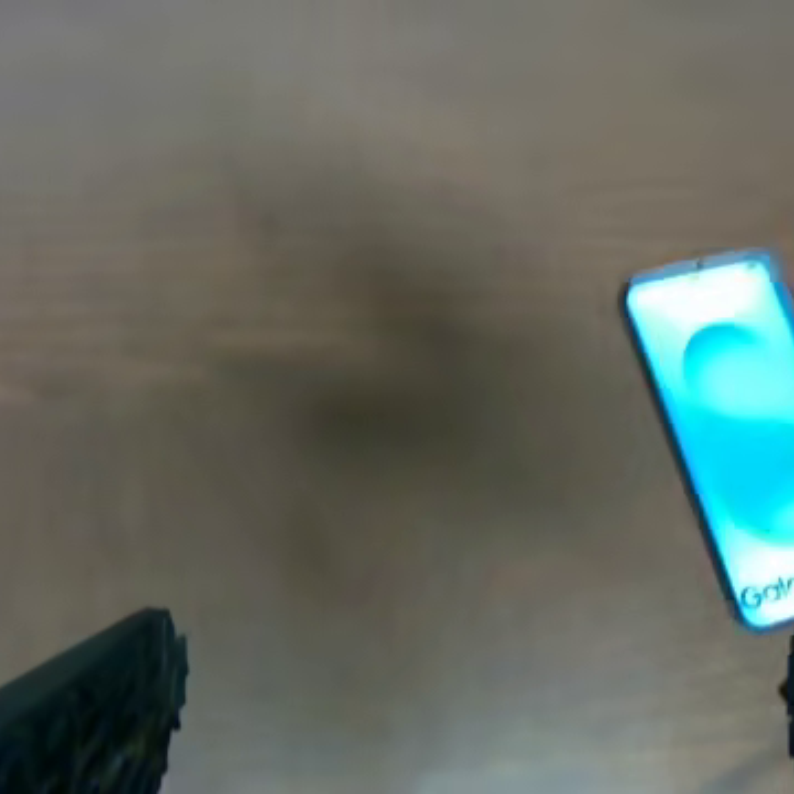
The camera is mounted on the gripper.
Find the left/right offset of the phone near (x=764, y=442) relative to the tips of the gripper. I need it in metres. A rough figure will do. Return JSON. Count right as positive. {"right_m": 0.12}
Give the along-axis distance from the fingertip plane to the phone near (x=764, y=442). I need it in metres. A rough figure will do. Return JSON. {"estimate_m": 0.20}
